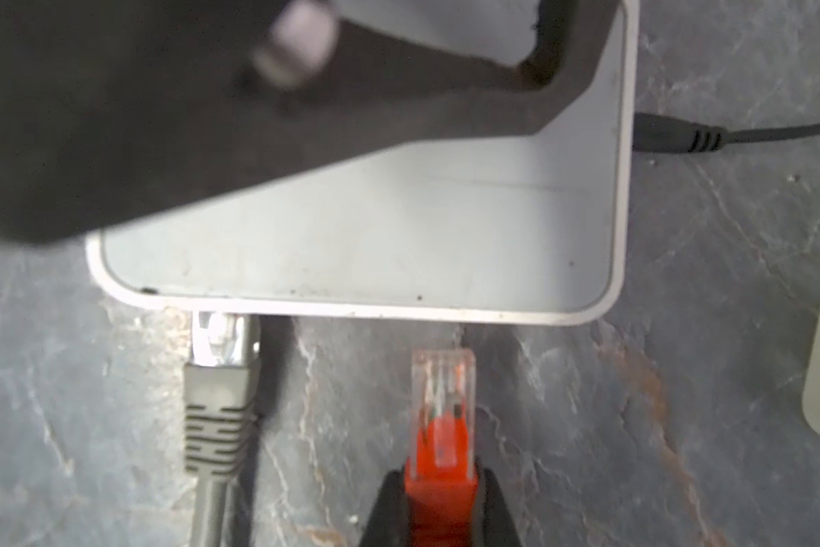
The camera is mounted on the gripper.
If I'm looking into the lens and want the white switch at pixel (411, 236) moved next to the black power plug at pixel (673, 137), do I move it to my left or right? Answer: left
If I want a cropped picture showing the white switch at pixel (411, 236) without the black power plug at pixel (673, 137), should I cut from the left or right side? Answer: right
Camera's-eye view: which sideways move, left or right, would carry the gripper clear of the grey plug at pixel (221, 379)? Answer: right
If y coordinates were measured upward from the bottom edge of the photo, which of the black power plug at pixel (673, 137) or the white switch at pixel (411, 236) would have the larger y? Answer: the black power plug
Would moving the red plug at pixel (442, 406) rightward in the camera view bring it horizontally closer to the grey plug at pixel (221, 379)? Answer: no
